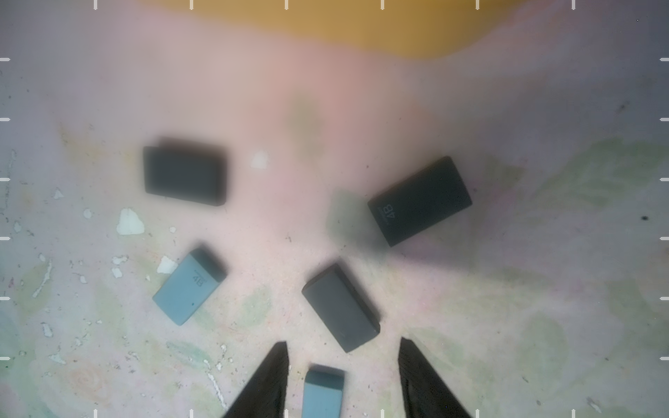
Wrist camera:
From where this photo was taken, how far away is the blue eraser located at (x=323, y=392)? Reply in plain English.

About 14.7 cm.

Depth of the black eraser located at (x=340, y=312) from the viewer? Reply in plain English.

13.4 cm, roughly.

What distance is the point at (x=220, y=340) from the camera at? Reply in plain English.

Looks like 16.2 cm.

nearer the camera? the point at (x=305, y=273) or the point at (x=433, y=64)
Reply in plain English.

The point at (x=433, y=64) is in front.

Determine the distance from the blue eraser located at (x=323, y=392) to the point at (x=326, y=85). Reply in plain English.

Approximately 16.7 cm.

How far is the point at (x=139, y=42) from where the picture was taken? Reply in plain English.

The point at (x=139, y=42) sits about 13.0 cm away.

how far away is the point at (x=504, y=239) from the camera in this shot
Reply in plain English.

Close to 12.2 cm.

